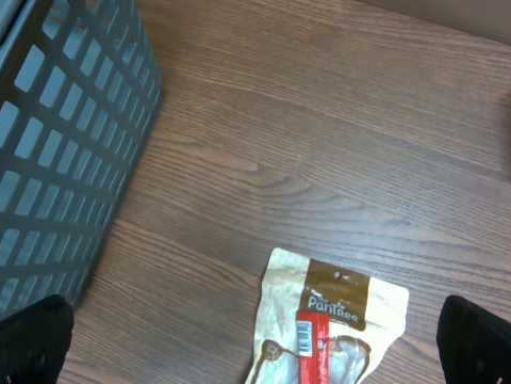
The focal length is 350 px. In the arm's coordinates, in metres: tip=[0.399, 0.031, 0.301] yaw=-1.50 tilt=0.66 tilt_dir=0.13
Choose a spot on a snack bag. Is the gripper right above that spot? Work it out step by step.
Snack bag: pixel (333, 319)
Spot straight below the gripper: (261, 277)
Offset right in the image ~ 0.075 m
Offset up in the image ~ -0.040 m
Image right, in the arm's axes = (cos(yaw), sin(yaw)) = (cos(-1.50), sin(-1.50)) = (0.071, -0.997)
Image up, in the arm's axes = (-sin(yaw), cos(yaw)) = (0.997, 0.071)
Move = offset right * image right + offset up * image up = 0.075 * (0.071, -0.997) + (-0.040) * (0.997, 0.071) = (-0.035, -0.078) m
Goal = tip + move = (0.399, 0.031) + (-0.035, -0.078) = (0.364, -0.047) m
Distance to move = sqrt((-0.035)**2 + (-0.078)**2) = 0.085 m
Lined up (within 0.02 m)? 0.085 >= 0.02, so no
